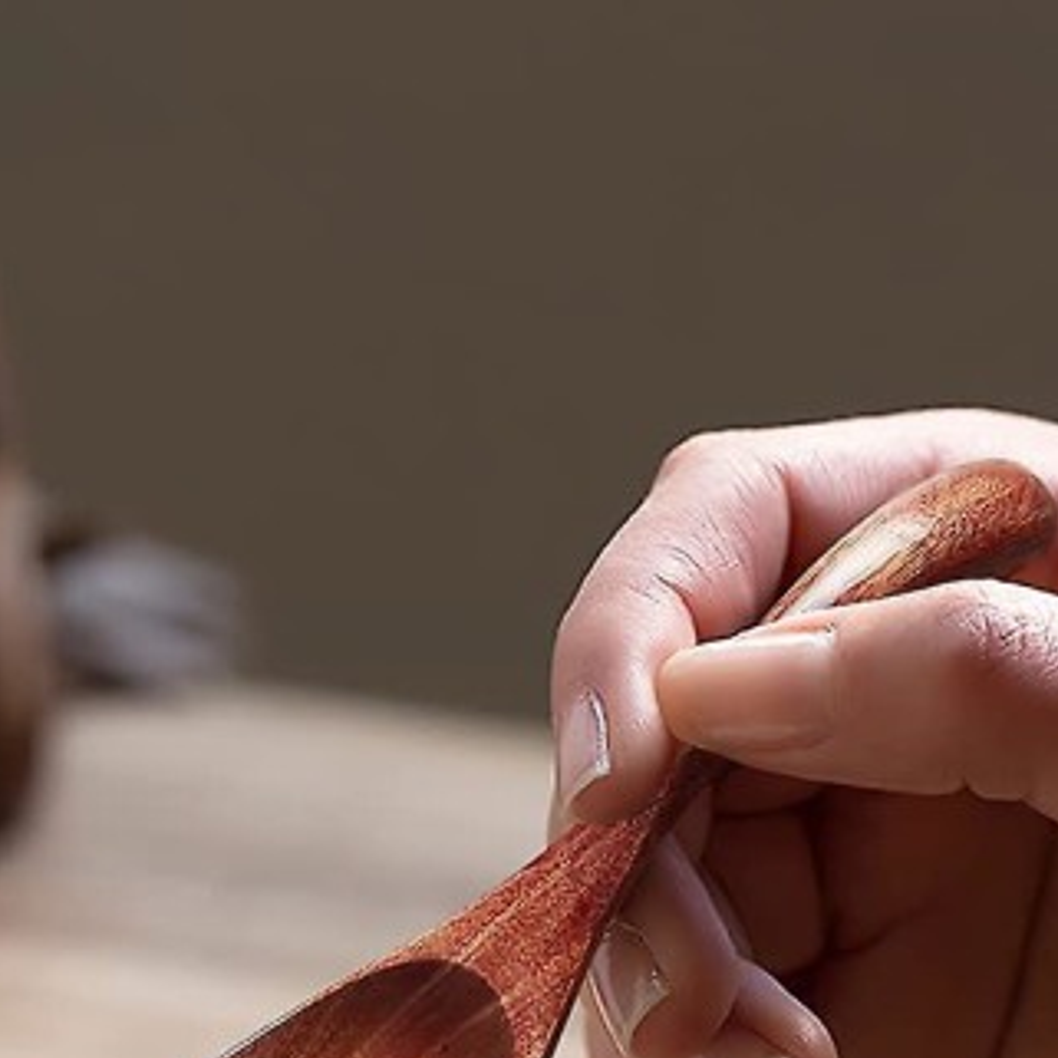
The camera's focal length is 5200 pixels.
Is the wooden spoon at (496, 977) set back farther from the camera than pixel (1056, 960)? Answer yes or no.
no
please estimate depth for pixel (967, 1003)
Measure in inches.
25.0in, roughly.
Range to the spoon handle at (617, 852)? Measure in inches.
Close to 21.0in.
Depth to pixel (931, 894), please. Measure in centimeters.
Roughly 63.6cm.
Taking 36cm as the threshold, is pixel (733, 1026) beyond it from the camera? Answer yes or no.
yes
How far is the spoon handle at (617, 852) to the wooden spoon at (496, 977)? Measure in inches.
Roughly 0.7in in a straight line.
